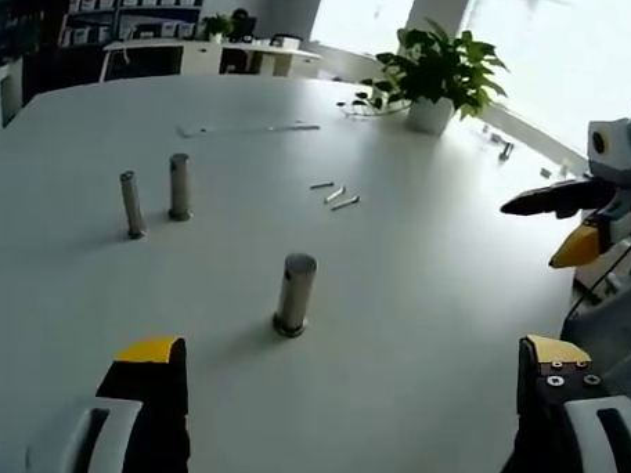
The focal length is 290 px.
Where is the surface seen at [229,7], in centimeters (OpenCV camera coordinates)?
(-167.1, -395.9, 385.5)

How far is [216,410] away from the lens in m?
0.151

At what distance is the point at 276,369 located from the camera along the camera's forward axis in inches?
7.21

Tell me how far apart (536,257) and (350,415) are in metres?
0.390

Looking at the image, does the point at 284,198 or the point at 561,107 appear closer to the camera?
the point at 284,198

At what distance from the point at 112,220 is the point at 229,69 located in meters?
3.952

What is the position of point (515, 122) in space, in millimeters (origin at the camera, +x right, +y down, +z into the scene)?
(1616, -916, 1852)

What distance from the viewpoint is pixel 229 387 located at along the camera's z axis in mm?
165

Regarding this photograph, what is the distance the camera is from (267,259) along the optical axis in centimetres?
26.5

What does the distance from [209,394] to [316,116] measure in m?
0.644

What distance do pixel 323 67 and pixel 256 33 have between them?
2154 millimetres

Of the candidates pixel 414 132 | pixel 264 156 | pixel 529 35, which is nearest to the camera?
pixel 264 156

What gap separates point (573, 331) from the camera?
23.8cm

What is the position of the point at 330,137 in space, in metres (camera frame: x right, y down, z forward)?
(0.027, -0.199, 0.567)

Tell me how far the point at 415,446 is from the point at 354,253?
193 millimetres

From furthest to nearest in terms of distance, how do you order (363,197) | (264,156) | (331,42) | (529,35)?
(331,42), (529,35), (264,156), (363,197)

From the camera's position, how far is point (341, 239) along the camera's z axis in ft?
1.017

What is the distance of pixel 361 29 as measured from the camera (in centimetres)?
294.3

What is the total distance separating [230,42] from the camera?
2867mm

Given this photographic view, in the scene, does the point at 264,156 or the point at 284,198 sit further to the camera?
the point at 264,156

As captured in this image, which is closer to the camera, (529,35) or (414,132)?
(414,132)

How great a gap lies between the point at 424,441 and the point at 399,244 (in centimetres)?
22.0

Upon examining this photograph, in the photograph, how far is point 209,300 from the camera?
8.47 inches
